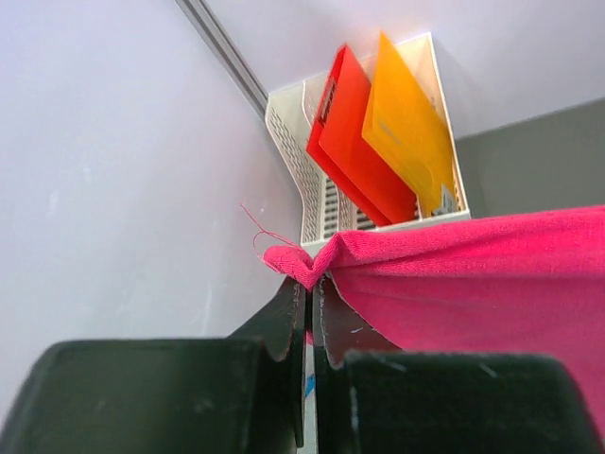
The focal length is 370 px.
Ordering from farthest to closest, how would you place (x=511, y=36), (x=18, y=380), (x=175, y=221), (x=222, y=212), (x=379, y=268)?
(x=511, y=36), (x=222, y=212), (x=175, y=221), (x=18, y=380), (x=379, y=268)

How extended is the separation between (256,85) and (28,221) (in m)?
0.52

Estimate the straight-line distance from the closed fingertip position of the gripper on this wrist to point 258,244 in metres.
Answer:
0.52

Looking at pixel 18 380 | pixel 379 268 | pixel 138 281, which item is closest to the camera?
pixel 379 268

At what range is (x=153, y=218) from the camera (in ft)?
1.49

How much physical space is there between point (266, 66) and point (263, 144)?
0.15 m

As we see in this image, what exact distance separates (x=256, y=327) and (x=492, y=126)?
0.86 metres

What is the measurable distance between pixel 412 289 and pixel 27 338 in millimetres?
330

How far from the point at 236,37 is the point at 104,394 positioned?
73.6cm

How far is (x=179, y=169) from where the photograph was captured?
1.693 feet

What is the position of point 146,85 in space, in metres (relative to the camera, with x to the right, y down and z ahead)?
(-0.215, -0.190, 0.491)

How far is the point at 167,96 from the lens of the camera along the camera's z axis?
0.52m

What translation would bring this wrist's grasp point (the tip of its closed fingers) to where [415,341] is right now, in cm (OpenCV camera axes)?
(4.4, 2.9, 0.5)

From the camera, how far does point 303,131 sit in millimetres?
816

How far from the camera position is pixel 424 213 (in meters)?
0.67

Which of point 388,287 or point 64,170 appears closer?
point 388,287

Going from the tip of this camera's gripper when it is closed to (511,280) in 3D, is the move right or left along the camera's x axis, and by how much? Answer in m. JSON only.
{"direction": "right", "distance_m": 0.075}

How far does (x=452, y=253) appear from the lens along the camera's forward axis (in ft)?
0.44

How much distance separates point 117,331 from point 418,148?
0.52 m

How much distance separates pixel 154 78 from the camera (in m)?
0.51

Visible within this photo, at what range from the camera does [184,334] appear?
1.525ft

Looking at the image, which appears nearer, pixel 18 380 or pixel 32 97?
pixel 18 380

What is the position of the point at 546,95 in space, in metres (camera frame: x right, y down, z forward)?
(0.478, -0.265, 0.729)

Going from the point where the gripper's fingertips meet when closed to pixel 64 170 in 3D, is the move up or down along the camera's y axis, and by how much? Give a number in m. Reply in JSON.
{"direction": "up", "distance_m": 0.076}

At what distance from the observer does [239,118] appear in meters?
0.69

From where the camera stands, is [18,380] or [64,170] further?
[64,170]

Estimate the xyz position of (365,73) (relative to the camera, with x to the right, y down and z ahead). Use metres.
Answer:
(0.108, -0.288, 0.688)
